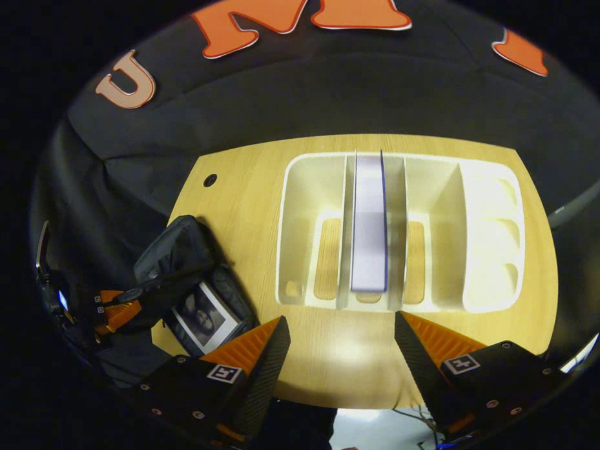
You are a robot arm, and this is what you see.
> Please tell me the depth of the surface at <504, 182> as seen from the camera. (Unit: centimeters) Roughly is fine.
18 centimeters
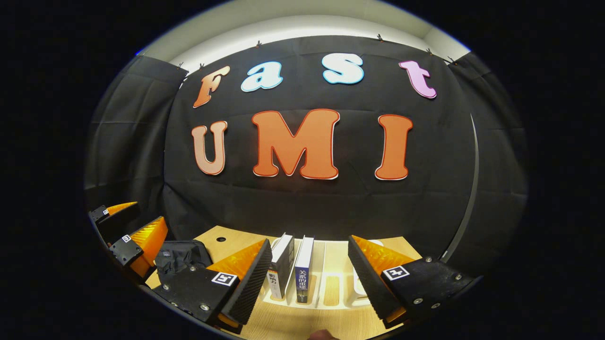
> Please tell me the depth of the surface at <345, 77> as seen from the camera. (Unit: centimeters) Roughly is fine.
49 centimeters
